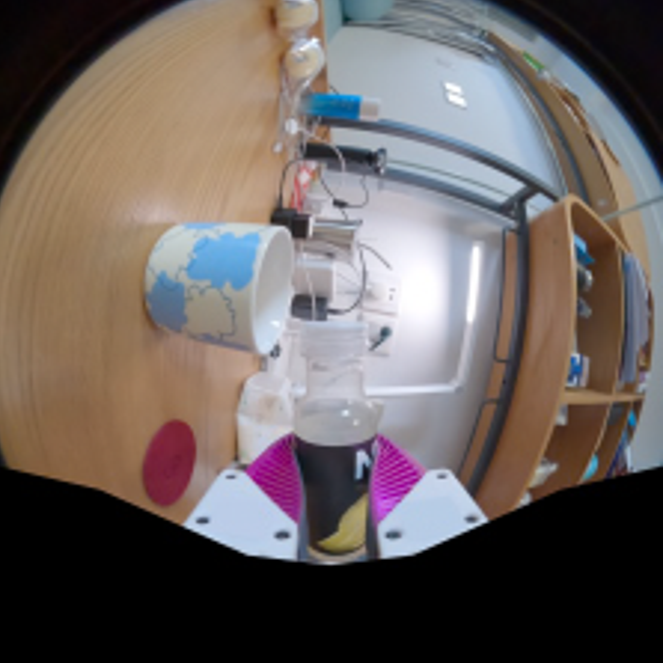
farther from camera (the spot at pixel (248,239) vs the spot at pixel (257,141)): the spot at pixel (257,141)
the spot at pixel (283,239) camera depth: 16.0 centimeters
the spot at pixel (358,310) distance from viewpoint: 57.3 centimeters
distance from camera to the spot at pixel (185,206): 15.4 centimeters
